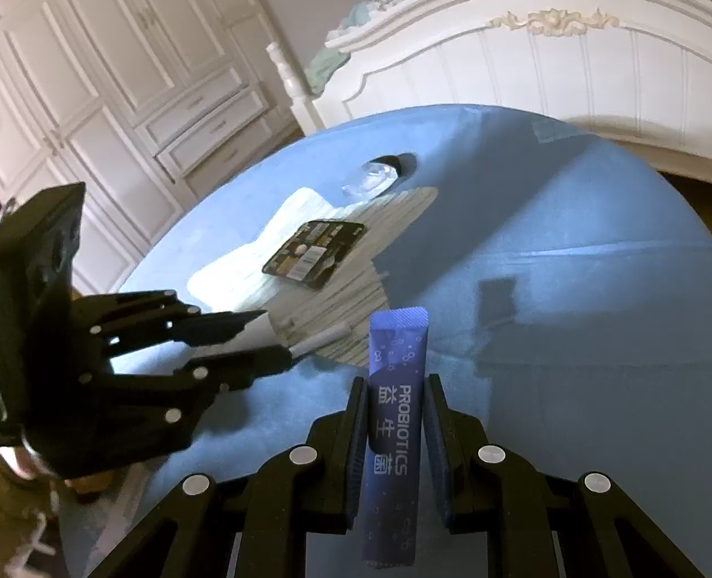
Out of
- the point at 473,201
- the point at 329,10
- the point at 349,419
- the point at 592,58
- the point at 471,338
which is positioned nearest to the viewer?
the point at 349,419

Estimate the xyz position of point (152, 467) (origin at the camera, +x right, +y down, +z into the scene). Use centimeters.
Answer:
(-14.1, 11.7, 18.4)

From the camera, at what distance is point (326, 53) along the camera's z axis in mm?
987

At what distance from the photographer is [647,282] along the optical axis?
0.123 metres

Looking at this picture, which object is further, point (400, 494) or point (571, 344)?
point (571, 344)

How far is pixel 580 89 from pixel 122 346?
101.1cm

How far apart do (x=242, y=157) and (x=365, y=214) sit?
227.9cm

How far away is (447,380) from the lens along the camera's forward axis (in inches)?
5.77

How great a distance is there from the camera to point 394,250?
0.217 meters

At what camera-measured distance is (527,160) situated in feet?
0.704

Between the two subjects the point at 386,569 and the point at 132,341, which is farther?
the point at 132,341

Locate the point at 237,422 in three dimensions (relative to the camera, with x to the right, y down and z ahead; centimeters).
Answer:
(-6.9, 7.5, 18.1)

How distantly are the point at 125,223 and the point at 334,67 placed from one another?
1499mm

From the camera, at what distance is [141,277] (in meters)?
0.371

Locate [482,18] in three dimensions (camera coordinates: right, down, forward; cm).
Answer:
(29.5, -69.3, 64.2)

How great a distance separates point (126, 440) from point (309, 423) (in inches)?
3.52

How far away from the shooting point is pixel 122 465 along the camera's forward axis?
0.106 m

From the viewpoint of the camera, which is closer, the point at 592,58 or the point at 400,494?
the point at 400,494

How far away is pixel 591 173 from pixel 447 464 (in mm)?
206

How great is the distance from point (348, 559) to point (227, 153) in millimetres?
2417

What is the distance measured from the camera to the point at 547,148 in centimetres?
21.3

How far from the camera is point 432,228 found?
0.215m

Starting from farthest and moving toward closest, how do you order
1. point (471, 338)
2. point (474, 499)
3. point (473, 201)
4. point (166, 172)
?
point (166, 172), point (473, 201), point (471, 338), point (474, 499)
